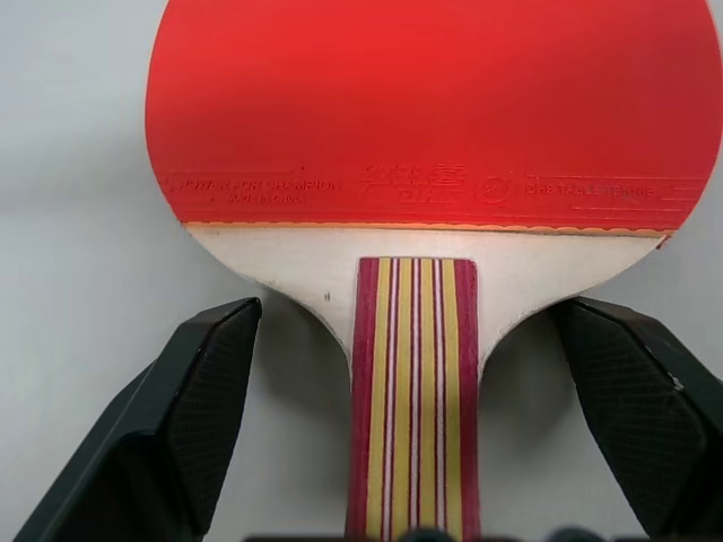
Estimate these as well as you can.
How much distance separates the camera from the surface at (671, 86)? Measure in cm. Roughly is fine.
10 centimeters

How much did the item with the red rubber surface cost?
The photo doesn't show its price, so I can't tell.

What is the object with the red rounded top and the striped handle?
It is a table tennis paddle.

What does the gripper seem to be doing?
Reaching to grasp a striped handle

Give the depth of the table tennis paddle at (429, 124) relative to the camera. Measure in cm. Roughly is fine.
10 centimeters

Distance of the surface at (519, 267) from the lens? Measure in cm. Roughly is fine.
9 centimeters

